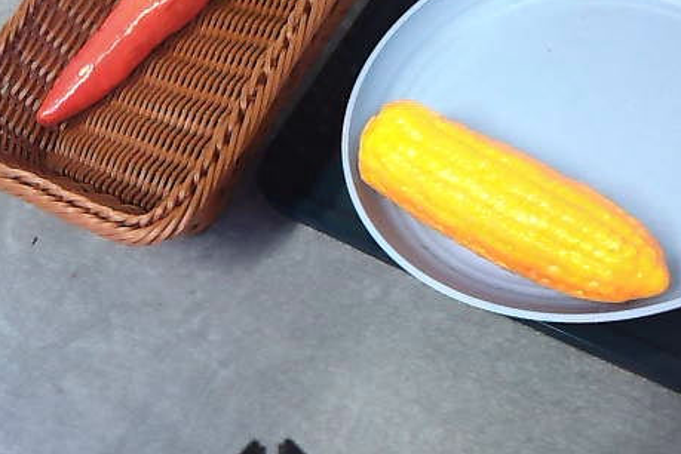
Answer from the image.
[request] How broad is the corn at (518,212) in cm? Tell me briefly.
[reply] I'd estimate 4.2 centimetres.
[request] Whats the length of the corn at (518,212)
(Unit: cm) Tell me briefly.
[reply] Roughly 13.1 centimetres.
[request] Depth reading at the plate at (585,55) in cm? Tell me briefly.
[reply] 31.4 centimetres.
